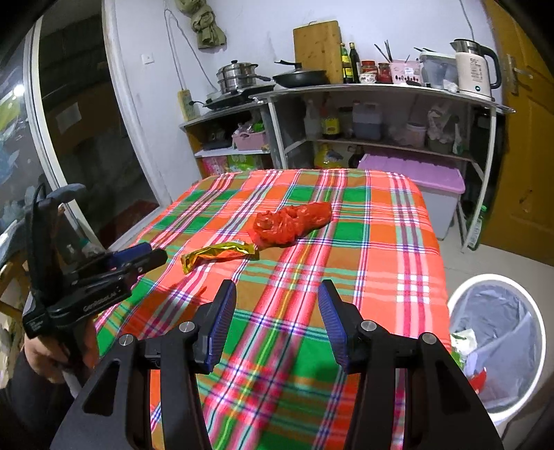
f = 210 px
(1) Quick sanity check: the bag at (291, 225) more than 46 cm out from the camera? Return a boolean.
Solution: false
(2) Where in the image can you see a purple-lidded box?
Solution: (426, 180)
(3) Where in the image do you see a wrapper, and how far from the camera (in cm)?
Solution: (222, 254), 30.1 cm
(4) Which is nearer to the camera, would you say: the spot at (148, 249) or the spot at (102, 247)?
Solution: The spot at (148, 249) sits closer.
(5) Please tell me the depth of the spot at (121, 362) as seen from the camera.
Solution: 5.0 cm, roughly.
